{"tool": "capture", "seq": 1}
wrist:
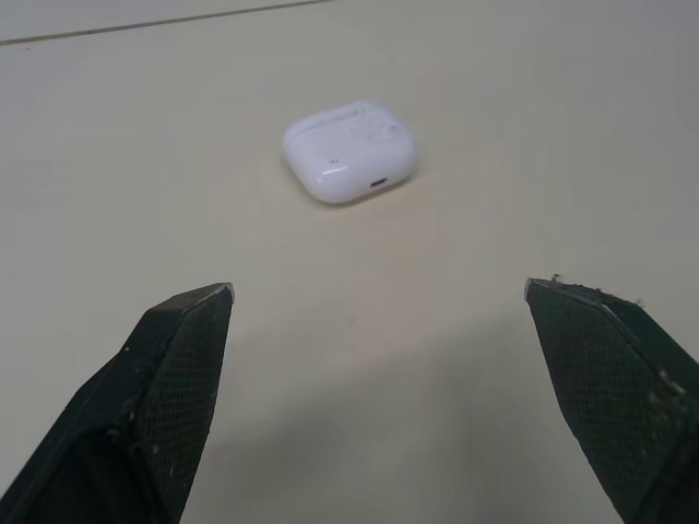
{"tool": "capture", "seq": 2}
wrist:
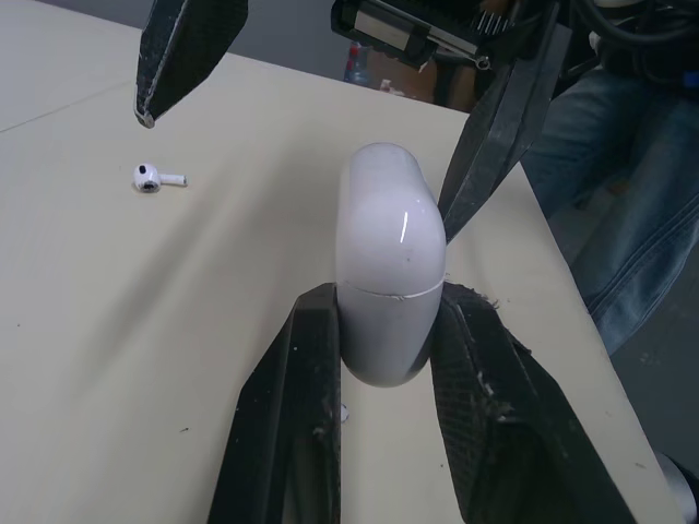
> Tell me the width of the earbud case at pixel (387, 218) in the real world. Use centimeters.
About 2 cm
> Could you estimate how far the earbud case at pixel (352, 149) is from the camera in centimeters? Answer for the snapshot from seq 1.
About 16 cm
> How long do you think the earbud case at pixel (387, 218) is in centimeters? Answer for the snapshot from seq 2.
About 5 cm
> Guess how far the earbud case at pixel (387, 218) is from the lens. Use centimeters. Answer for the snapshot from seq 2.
About 7 cm
